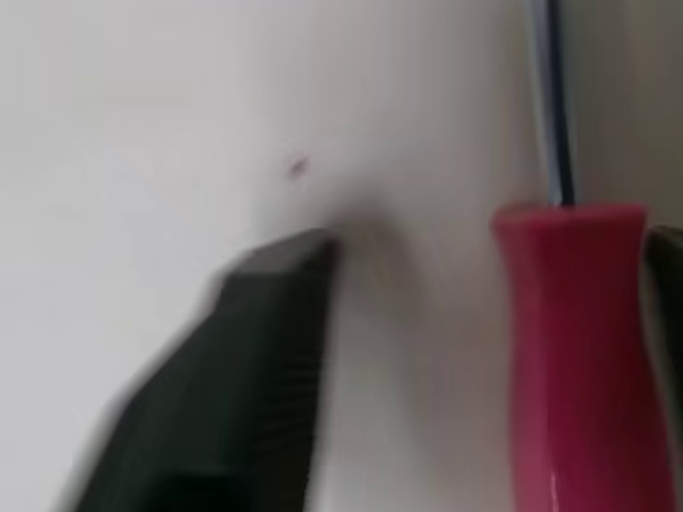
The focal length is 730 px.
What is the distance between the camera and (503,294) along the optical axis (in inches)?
3.97

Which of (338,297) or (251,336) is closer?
(251,336)

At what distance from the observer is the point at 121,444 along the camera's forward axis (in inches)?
2.72

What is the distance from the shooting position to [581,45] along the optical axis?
9.7cm

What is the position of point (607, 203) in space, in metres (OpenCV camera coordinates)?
(0.037, -0.007, 0.099)

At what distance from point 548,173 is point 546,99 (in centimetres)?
1.0

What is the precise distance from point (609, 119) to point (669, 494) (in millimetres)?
50

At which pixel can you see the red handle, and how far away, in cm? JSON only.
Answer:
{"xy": [589, 403], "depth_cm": 9.1}

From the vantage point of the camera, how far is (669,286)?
0.300ft

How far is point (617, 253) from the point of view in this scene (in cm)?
9.2

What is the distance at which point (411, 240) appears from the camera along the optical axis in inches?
3.97

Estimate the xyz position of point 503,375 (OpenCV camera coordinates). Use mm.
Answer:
(23, 17, 102)

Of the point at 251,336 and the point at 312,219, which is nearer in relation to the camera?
the point at 251,336

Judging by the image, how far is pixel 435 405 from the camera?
0.102m

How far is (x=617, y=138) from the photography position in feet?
0.322

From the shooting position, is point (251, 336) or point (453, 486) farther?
point (453, 486)
